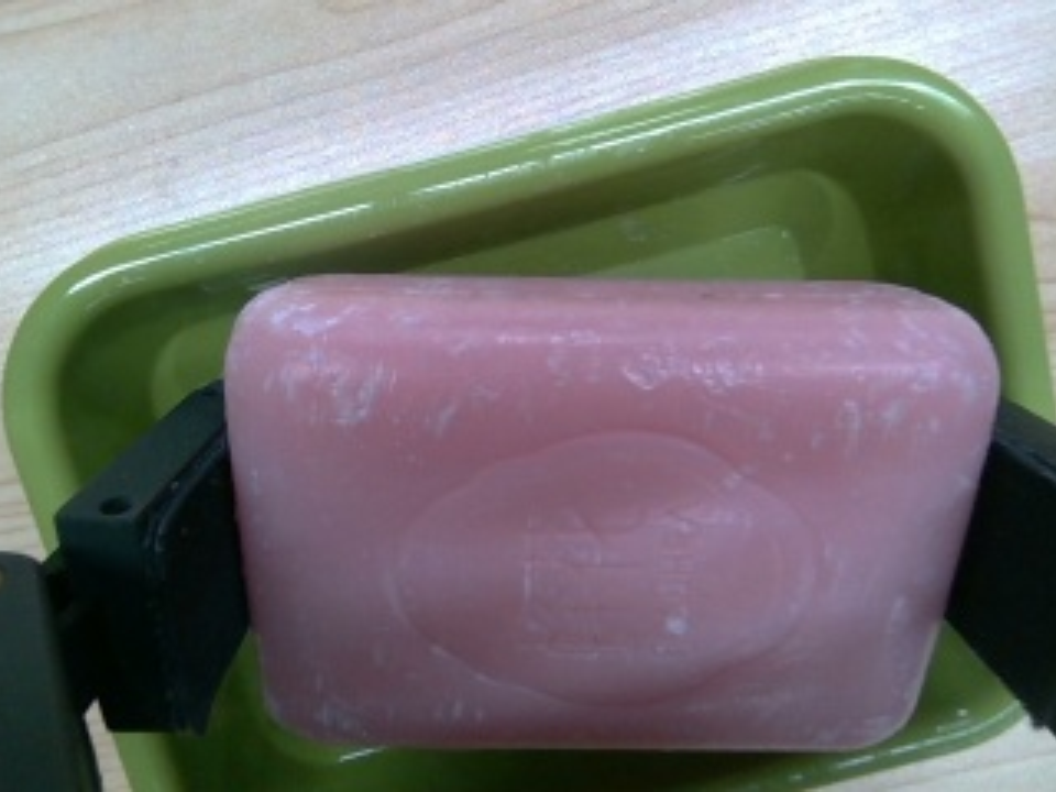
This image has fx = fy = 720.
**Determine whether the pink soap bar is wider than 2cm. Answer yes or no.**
Yes

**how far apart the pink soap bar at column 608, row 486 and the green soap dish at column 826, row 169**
About 6cm

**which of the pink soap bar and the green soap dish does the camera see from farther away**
The green soap dish

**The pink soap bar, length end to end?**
About 8cm

